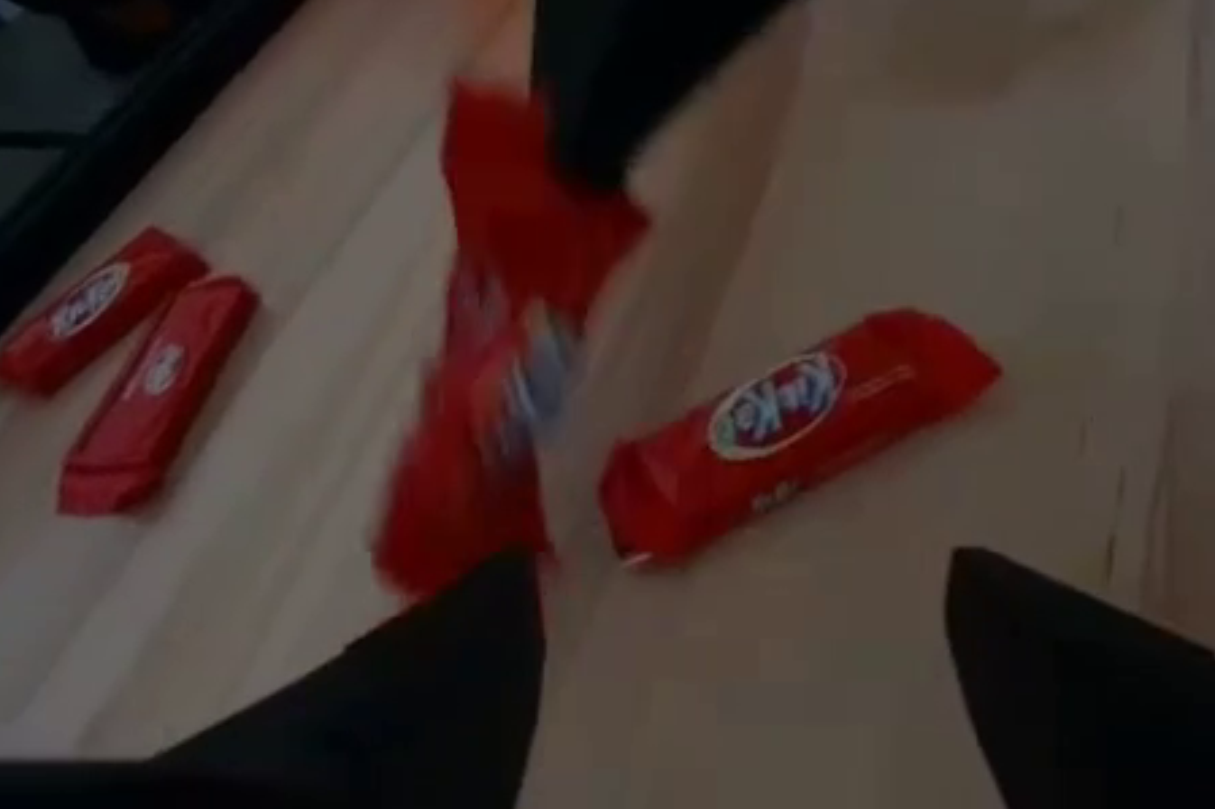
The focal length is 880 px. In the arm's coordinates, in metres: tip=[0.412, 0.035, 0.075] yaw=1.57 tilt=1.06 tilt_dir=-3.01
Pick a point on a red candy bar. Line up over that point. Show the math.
Red candy bar: pixel (899, 374)
Going straight down, the gripper lands at: (821, 781)
Gap right in the image ≈ 0.028 m
Gap up in the image ≈ 0.084 m
Image right, in the arm's axes = (cos(yaw), sin(yaw)) = (cos(1.57), sin(1.57)) = (0.001, 1.000)
Image up, in the arm's axes = (-sin(yaw), cos(yaw)) = (-1.000, 0.001)
Move = gap right × image right + gap up × image up = 0.028 × (0.001, 1.000) + 0.084 × (-1.000, 0.001) = (-0.084, 0.028) m
Goal = tip + move = (0.412, 0.035) + (-0.084, 0.028) = (0.328, 0.063) m
Length of the move = √((-0.084)² + 0.028²) = 0.089 m
Lined up before the move (within 0.02 m)? 0.089 ≥ 0.02, so no
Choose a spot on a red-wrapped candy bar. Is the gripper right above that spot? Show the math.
Red-wrapped candy bar: pixel (152, 269)
Going straight down, the gripper lands at: (821, 781)
Gap right in the image ≈ -0.213 m
Gap up in the image ≈ 0.187 m
Image right, in the arm's axes = (cos(yaw), sin(yaw)) = (cos(1.57), sin(1.57)) = (0.001, 1.000)
Image up, in the arm's axes = (-sin(yaw), cos(yaw)) = (-1.000, 0.001)
Move = gap right × image right + gap up × image up = -0.213 × (0.001, 1.000) + 0.187 × (-1.000, 0.001) = (-0.187, -0.213) m
Goal = tip + move = (0.412, 0.035) + (-0.187, -0.213) = (0.225, -0.178) m
Length of the move = √((-0.187)² + (-0.213)²) = 0.283 m
Lined up (within 0.02 m)? 0.283 ≥ 0.02, so no
